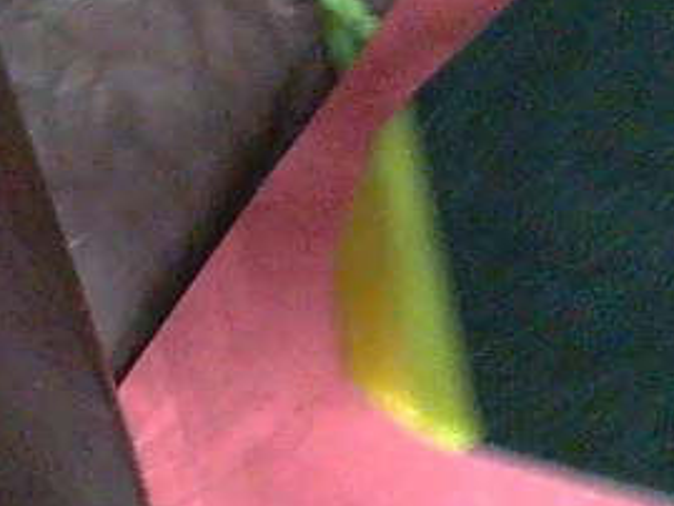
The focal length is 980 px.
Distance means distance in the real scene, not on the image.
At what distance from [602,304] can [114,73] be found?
0.12 meters

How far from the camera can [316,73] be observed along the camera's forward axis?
21.0cm

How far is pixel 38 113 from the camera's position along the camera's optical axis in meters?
0.19

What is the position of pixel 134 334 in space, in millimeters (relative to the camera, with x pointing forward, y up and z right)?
(192, -16, -40)

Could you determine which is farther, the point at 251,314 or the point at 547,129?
the point at 251,314

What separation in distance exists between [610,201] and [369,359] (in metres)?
0.04

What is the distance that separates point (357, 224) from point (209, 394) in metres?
0.08

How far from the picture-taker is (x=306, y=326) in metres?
0.20

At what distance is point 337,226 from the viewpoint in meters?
0.20

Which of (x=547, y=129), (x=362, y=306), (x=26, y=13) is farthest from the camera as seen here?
(x=26, y=13)

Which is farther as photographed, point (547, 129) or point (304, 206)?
point (304, 206)

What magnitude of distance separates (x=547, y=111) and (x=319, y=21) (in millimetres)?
121

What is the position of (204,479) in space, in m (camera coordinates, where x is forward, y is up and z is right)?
(0.191, -0.045, -0.026)

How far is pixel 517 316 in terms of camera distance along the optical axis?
9.7 cm

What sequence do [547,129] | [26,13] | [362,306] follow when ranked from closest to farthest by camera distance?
[547,129], [362,306], [26,13]

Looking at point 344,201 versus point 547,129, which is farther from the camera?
point 344,201

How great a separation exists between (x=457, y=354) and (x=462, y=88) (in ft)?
0.09

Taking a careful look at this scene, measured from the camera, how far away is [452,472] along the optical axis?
0.20m

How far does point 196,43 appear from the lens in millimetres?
197

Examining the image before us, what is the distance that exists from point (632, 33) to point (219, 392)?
0.12 meters

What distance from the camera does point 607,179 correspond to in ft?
0.30

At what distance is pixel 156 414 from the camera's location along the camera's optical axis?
18.9 cm

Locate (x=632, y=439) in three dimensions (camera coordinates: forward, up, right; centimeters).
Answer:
(9.0, -1.6, 2.5)
